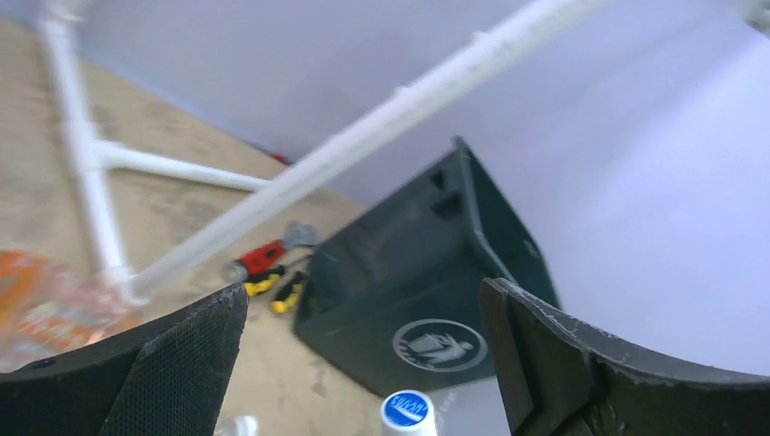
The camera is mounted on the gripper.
- gripper pushed 0.4 meters where it points... still short of the bin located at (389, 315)? (Y/N)
- N
